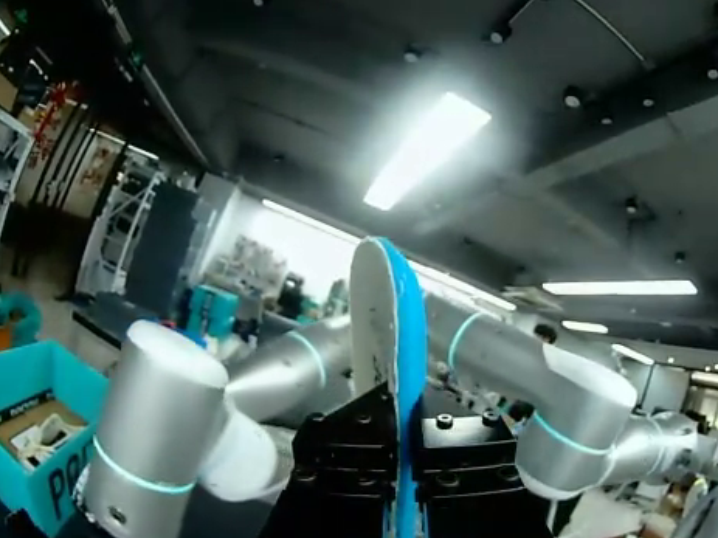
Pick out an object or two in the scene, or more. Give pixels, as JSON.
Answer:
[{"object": "insole", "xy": [403, 402]}]

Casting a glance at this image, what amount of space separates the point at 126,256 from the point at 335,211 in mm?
3157

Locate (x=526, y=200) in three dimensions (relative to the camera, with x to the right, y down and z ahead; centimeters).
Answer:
(174.5, -72.9, 308.2)

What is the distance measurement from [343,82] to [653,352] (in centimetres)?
649.7

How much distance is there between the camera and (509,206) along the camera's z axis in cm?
338.4

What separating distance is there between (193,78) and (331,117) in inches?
75.41

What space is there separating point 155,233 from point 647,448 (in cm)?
216.9

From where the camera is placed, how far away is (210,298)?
1.981 meters

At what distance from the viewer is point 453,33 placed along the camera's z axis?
69.42 inches

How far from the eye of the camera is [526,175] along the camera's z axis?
254.5 cm

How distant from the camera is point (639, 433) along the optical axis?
0.317 m

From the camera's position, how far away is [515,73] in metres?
1.844

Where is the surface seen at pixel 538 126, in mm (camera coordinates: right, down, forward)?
(1419, -1172, 2183)

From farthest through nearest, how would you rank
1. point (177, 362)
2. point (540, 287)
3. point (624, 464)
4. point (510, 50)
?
1. point (540, 287)
2. point (510, 50)
3. point (624, 464)
4. point (177, 362)

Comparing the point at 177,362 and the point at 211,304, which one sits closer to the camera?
the point at 177,362

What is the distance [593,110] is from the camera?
1739mm

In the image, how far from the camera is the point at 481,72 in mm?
1987

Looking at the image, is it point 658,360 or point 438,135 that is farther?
point 658,360
